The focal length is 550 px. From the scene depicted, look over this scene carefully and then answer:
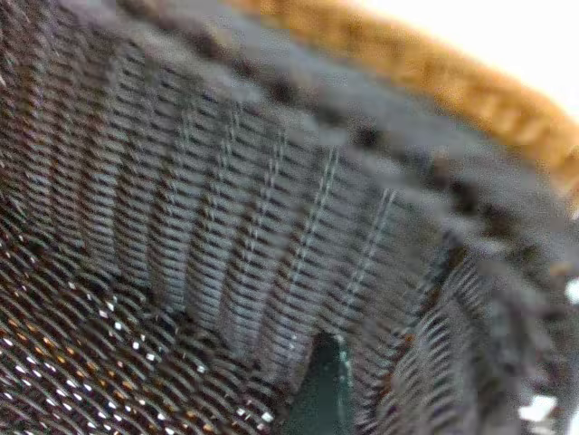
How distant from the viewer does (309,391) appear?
0.100m

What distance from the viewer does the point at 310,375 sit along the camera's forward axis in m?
0.105

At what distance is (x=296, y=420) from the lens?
91 millimetres

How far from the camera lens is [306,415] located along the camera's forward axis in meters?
0.092

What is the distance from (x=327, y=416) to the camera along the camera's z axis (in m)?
0.093

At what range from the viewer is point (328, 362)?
11.0 centimetres
